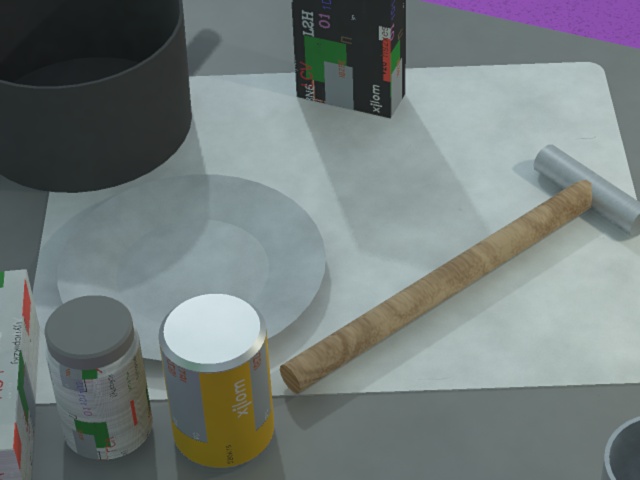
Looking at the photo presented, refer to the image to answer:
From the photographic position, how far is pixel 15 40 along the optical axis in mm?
1417

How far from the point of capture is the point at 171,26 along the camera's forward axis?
1.385 m

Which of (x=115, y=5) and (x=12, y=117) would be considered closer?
(x=12, y=117)

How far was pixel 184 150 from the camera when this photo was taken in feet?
4.470

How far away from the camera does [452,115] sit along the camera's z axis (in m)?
1.386

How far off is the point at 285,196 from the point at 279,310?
13.1 cm

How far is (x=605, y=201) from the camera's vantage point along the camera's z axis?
1.263 m

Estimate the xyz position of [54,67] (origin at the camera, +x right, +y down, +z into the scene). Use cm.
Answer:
(-25.1, -16.3, 145.2)

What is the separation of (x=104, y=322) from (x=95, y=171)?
285mm

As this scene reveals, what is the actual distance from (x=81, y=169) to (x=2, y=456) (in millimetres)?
339

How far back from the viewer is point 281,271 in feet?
4.050

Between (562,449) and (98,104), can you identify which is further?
(98,104)

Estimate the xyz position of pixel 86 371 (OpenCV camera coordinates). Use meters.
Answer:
(-0.159, 0.089, 1.044)

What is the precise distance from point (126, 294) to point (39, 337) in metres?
0.077

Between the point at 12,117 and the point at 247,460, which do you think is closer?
the point at 247,460

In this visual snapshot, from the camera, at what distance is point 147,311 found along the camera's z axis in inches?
47.73

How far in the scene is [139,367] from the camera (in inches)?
42.21
